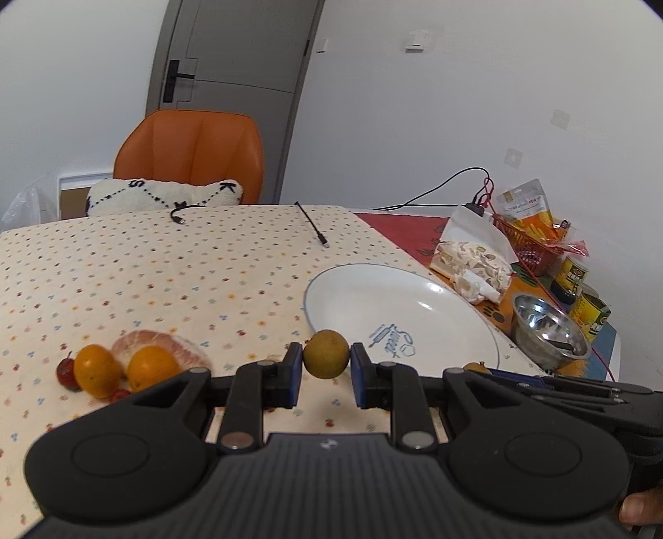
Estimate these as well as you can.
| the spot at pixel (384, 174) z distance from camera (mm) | 1208 |
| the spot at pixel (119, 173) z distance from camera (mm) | 718 |
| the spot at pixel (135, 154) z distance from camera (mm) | 733 |
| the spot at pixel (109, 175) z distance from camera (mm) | 1260 |
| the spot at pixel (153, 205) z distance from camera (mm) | 721 |
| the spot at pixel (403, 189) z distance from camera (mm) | 1140 |
